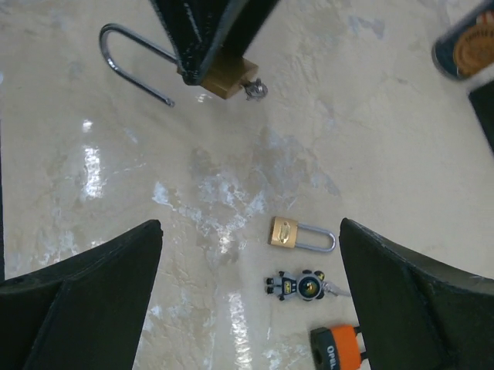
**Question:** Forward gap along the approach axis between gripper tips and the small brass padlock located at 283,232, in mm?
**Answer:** 85 millimetres forward.

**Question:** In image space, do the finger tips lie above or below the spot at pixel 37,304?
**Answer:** In the 2D image, the finger tips are above the spot at pixel 37,304.

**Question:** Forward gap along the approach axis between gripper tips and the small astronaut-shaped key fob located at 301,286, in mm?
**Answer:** 36 millimetres forward.

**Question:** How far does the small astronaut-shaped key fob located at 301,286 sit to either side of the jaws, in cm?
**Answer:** Approximately 4.9 centimetres right.

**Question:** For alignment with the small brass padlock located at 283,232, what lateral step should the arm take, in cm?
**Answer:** Roughly 3.3 centimetres right for the small brass padlock located at 283,232.

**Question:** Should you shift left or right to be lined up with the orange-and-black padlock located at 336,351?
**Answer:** Looks like right.

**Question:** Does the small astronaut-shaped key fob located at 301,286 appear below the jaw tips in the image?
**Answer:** Yes.

